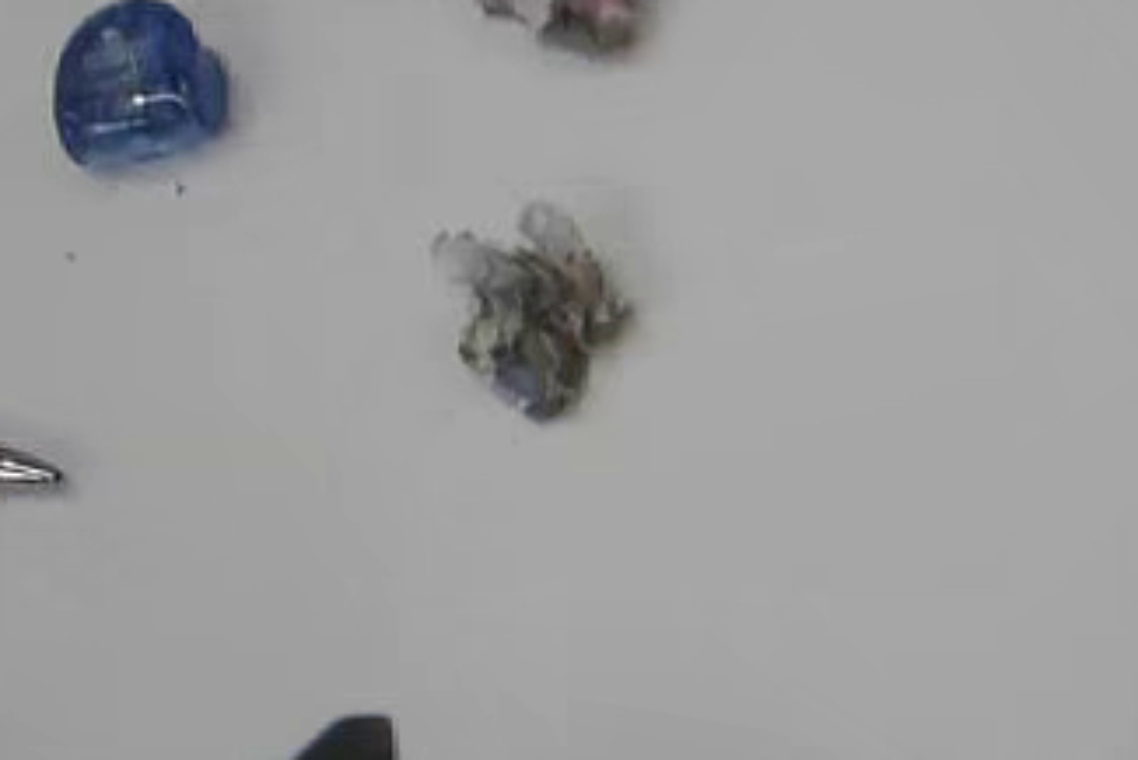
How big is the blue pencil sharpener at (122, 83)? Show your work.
Actual size ≈ 3.9 cm
Endpoints: (54, 99), (218, 62)
Apparent size = sqrt((218 - 54)^2 + (99 - 62)^2) = 168 px
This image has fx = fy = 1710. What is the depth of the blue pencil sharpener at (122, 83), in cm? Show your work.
Depth = focal length * actual size / apparent size = 1710 * 3.9 / 168 = 39.7 cm
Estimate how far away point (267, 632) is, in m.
0.359
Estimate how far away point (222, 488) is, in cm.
37.6
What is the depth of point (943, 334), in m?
0.364
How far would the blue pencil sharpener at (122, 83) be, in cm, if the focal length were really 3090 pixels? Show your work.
Depth = focal length * actual size / apparent size = 3090 * 3.9 / 168 = 71.7 cm
